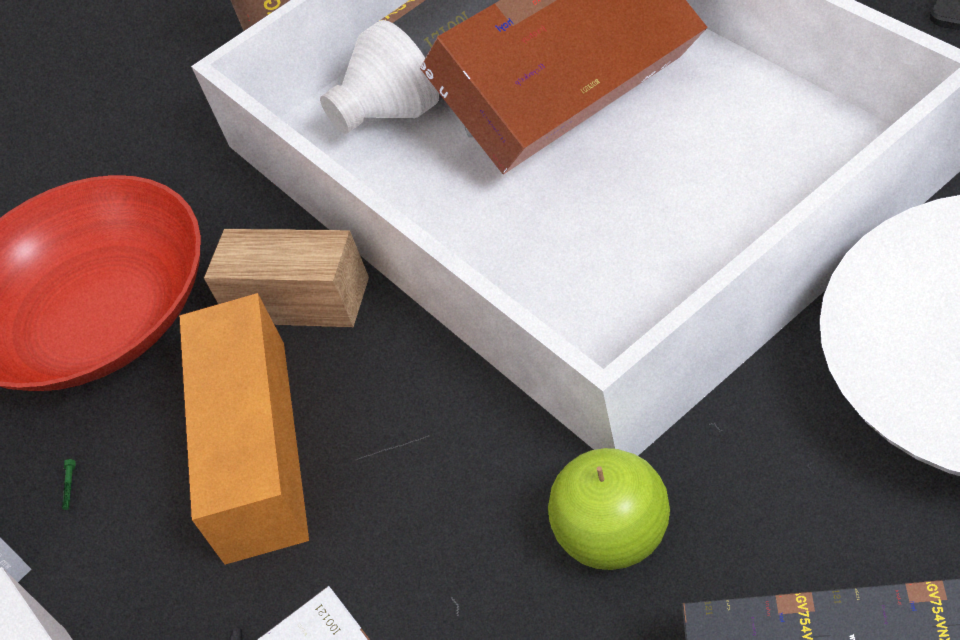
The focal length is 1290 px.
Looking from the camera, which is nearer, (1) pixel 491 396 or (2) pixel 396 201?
(1) pixel 491 396

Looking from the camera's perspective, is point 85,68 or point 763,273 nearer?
point 763,273

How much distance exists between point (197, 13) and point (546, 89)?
14.78 inches

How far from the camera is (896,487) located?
2.141 ft

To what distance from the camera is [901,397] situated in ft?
2.220

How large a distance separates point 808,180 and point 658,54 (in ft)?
0.417

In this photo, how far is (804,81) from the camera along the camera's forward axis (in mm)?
843

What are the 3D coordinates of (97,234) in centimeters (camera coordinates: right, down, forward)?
(-25.8, -5.8, 86.9)

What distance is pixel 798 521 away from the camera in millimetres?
652

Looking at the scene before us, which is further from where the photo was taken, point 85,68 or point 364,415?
point 85,68

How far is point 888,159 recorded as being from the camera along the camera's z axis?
2.307 ft

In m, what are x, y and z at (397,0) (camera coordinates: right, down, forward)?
(-0.060, -0.233, 0.939)

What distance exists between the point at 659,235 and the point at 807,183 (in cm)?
9.6

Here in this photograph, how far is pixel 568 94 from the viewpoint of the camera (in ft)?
2.603

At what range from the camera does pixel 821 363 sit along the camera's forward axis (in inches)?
27.87

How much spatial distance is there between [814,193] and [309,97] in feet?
1.316

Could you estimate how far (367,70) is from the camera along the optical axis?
85.1 centimetres
